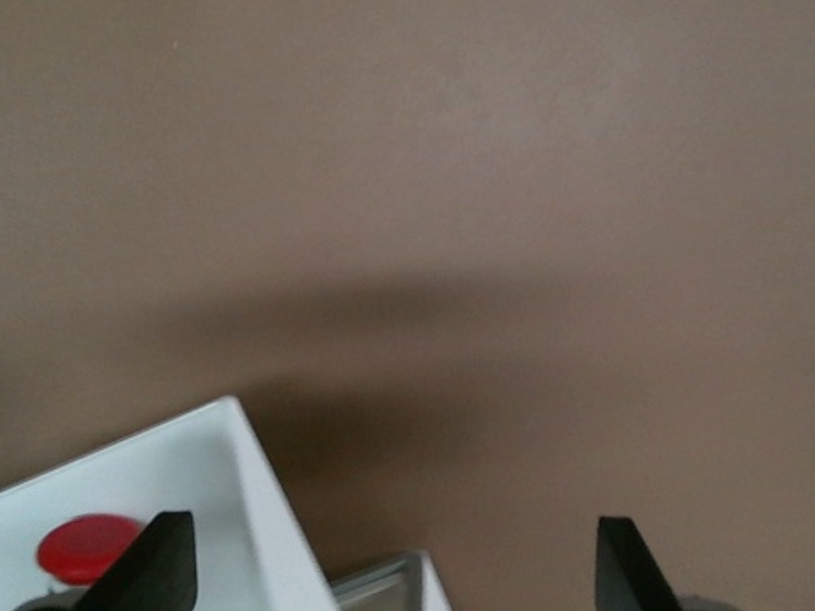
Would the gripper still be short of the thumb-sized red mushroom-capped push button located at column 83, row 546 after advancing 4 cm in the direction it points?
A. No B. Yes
B

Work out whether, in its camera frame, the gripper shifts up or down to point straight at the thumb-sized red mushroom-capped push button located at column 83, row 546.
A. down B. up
A

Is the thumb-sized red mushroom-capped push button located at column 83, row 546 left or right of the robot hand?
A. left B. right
A

